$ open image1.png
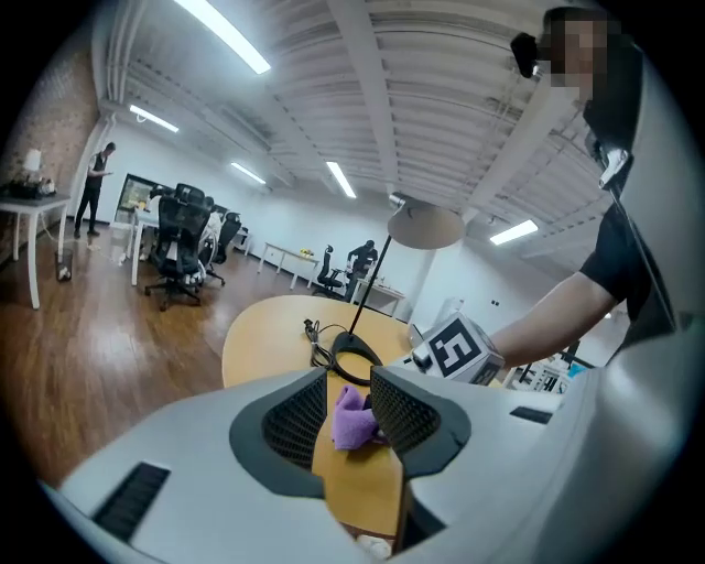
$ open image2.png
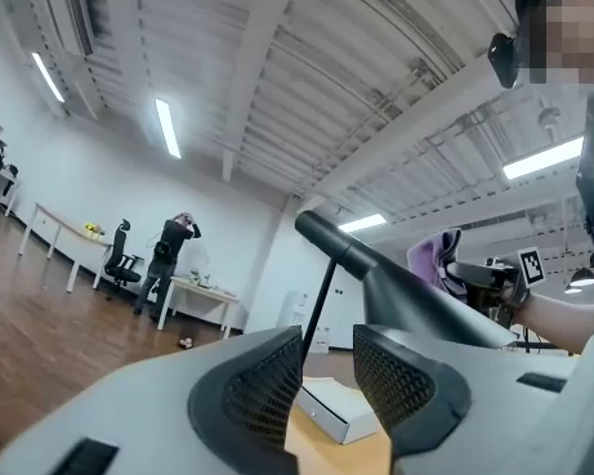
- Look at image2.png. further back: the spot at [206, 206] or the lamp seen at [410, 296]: The spot at [206, 206].
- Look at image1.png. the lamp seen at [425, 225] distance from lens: 29 centimetres.
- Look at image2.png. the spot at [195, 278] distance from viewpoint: 278 centimetres.
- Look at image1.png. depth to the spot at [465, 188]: 234 centimetres.
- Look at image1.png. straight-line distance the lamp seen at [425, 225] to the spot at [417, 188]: 325 centimetres.
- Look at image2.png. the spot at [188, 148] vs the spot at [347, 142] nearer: The spot at [347, 142].
